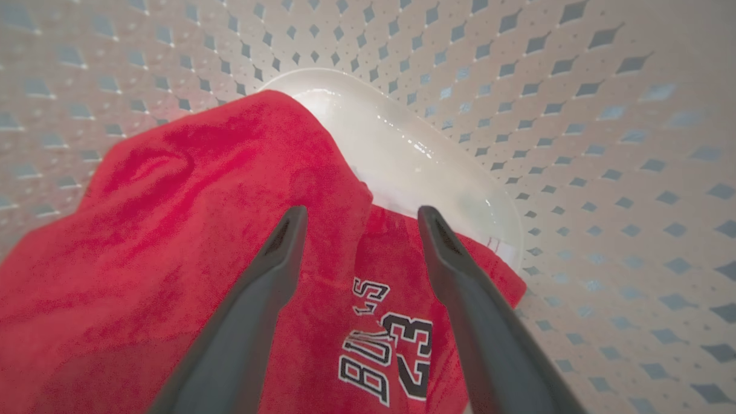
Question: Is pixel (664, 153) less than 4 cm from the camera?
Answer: No

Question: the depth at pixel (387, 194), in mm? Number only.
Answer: 168

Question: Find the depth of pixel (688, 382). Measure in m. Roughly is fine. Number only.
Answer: 0.09

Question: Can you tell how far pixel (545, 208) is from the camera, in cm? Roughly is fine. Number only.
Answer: 14

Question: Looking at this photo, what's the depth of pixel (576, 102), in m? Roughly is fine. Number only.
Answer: 0.10

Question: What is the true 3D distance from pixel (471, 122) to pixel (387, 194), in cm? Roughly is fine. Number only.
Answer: 6

